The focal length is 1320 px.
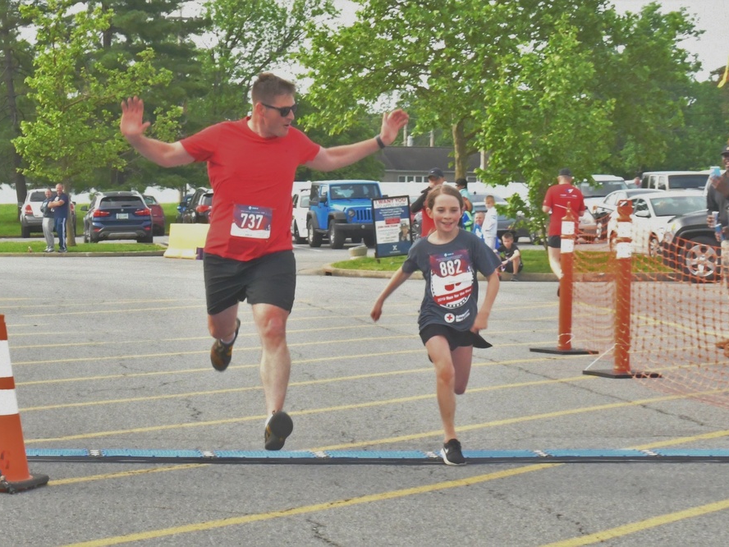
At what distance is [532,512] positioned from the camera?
5.85 meters

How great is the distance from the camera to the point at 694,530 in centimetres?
554

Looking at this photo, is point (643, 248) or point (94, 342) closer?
point (94, 342)

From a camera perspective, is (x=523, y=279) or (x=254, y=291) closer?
(x=254, y=291)

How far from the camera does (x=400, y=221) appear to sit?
2761 centimetres

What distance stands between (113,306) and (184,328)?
2884 millimetres

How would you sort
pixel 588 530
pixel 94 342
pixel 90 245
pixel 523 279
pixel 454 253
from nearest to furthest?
pixel 588 530, pixel 454 253, pixel 94 342, pixel 523 279, pixel 90 245

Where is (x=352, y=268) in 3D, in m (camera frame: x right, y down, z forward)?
(-0.23, -0.10, 25.75)

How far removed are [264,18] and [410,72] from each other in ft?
136

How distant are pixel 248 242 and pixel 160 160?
691 mm

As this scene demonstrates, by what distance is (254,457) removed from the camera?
23.1 ft

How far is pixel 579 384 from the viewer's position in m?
10.1

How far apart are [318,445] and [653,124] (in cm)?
3431

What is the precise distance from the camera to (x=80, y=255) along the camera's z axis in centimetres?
3267

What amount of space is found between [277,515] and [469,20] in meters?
32.3

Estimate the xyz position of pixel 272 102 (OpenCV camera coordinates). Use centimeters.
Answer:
(-49, -91, 698)

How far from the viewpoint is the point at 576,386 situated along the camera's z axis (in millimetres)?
9981

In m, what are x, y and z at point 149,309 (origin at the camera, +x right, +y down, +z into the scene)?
(-2.71, 0.45, 16.59)

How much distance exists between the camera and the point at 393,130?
764cm

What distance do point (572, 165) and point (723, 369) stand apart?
15.5 metres

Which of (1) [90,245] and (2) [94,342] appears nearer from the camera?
(2) [94,342]

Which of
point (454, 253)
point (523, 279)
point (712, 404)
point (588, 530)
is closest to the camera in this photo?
point (588, 530)

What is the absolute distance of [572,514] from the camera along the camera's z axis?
5.82m
